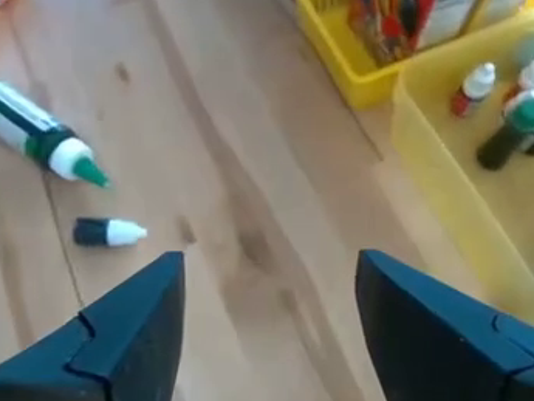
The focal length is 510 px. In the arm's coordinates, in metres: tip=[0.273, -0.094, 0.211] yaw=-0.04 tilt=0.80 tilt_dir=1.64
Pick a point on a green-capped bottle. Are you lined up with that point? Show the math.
Green-capped bottle: at (11, 116)
Spot straight below the gripper: (287, 373)
Offset right in the image ≈ -0.184 m
Offset up in the image ≈ 0.164 m
Image right, in the arm's axes = (cos(yaw), sin(yaw)) = (cos(-0.04), sin(-0.04)) = (0.999, -0.040)
Image up, in the arm's axes = (-sin(yaw), cos(yaw)) = (0.040, 0.999)
Move = offset right × image right + offset up × image up = -0.184 × (0.999, -0.040) + 0.164 × (0.040, 0.999) = (-0.177, 0.171) m
New position = tip + move = (0.273, -0.094) + (-0.177, 0.171) = (0.096, 0.077) m
Distance to move = √((-0.177)² + 0.171²) = 0.246 m
Lined up (within 0.02 m)? 0.246 ≥ 0.02, so no
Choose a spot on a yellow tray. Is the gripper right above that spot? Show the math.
Yellow tray: at (517, 223)
Spot straight below the gripper: (287, 373)
Offset right in the image ≈ 0.157 m
Offset up in the image ≈ 0.093 m
Image right, in the arm's axes = (cos(yaw), sin(yaw)) = (cos(-0.04), sin(-0.04)) = (0.999, -0.040)
Image up, in the arm's axes = (-sin(yaw), cos(yaw)) = (0.040, 0.999)
Move = offset right × image right + offset up × image up = 0.157 × (0.999, -0.040) + 0.093 × (0.040, 0.999) = (0.161, 0.087) m
New position = tip + move = (0.273, -0.094) + (0.161, 0.087) = (0.434, -0.007) m
Distance to move = √(0.161² + 0.087²) = 0.183 m
Lined up (within 0.02 m)? 0.183 ≥ 0.02, so no
